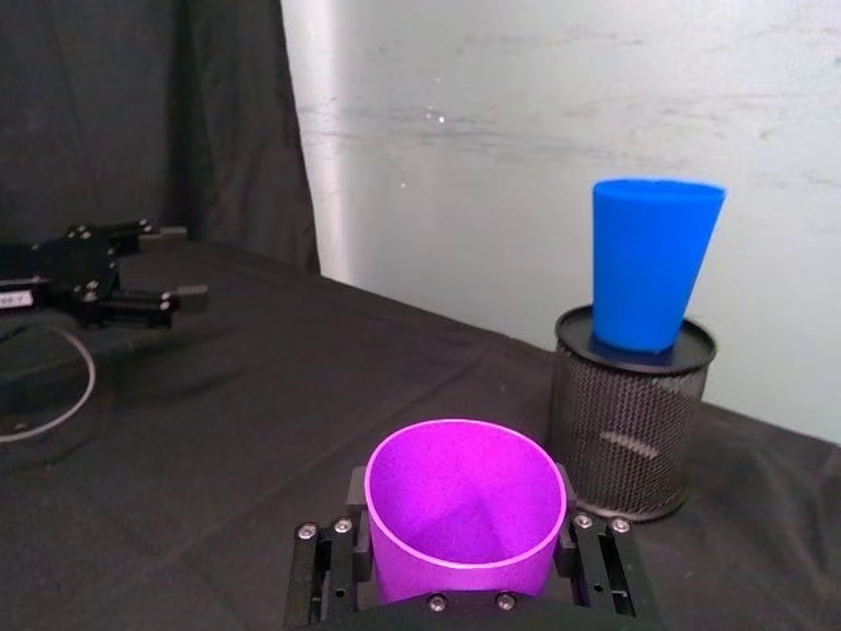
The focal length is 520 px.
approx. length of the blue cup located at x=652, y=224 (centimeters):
9.5
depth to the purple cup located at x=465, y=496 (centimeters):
16.5
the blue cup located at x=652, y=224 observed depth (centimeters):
24.0
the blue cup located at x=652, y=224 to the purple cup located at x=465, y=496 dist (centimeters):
15.6
